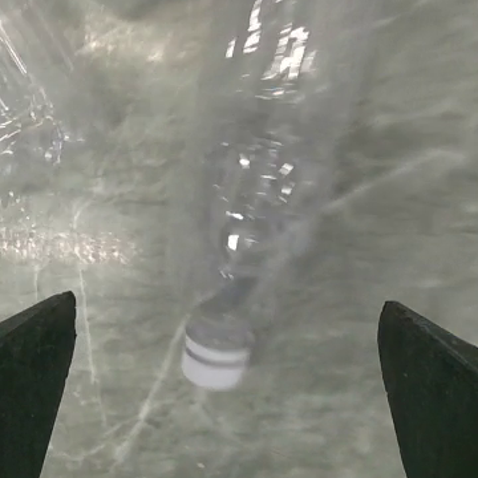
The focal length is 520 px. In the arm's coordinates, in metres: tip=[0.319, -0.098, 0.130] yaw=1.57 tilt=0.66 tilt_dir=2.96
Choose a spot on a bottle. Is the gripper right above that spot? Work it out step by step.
Bottle: pixel (298, 9)
Where the gripper would land: (207, 228)
Offset right in the picture ≈ 0.042 m
Offset up in the picture ≈ 0.102 m
Picture right, in the arm's axes = (cos(yaw), sin(yaw)) = (cos(1.57), sin(1.57)) = (0.001, 1.000)
Picture up, in the arm's axes = (-sin(yaw), cos(yaw)) = (-1.000, 0.001)
Move = offset right × picture right + offset up × picture up = 0.042 × (0.001, 1.000) + 0.102 × (-1.000, 0.001) = (-0.102, 0.042) m
Target = tip + move = (0.319, -0.098) + (-0.102, 0.042) = (0.217, -0.056) m
Length of the move = √((-0.102)² + 0.042²) = 0.110 m
Lined up (within 0.02 m)? 0.110 ≥ 0.02, so no
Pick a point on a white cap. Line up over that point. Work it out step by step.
White cap: pixel (215, 369)
Where the gripper would land: (207, 228)
Offset right in the picture ≈ 0.001 m
Offset up in the picture ≈ -0.055 m
Picture right, in the arm's axes = (cos(yaw), sin(yaw)) = (cos(1.57), sin(1.57)) = (0.001, 1.000)
Picture up, in the arm's axes = (-sin(yaw), cos(yaw)) = (-1.000, 0.001)
Move = offset right × picture right + offset up × picture up = 0.001 × (0.001, 1.000) + (-0.055) × (-1.000, 0.001) = (0.055, 0.001) m
Target = tip + move = (0.319, -0.098) + (0.055, 0.001) = (0.374, -0.097) m
Length of the move = √(0.055² + 0.001²) = 0.055 m
Already lined up (within 0.02 m)? 0.055 ≥ 0.02, so no
